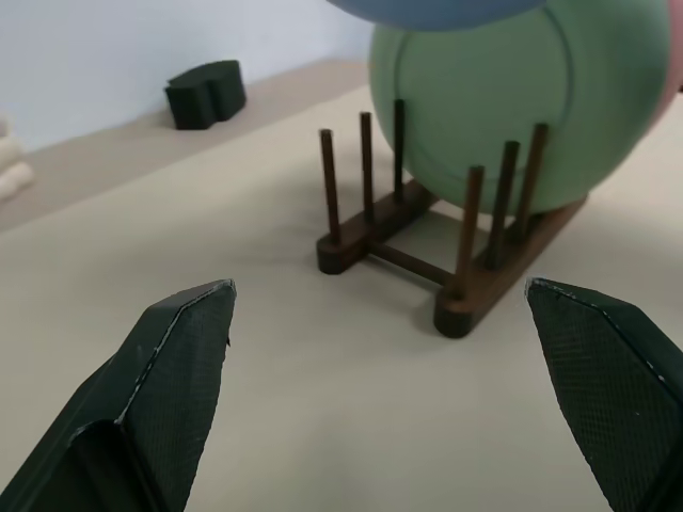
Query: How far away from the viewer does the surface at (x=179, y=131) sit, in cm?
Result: approx. 54.7 centimeters
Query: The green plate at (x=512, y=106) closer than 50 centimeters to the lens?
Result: yes
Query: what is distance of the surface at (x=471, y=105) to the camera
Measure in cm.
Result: approx. 25.1 centimeters
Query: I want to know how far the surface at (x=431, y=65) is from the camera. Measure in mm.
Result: approx. 256 millimeters
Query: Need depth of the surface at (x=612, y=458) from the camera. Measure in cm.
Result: approx. 7.1 centimeters
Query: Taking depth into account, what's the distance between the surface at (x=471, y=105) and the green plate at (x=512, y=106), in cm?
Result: approx. 2.5 centimeters
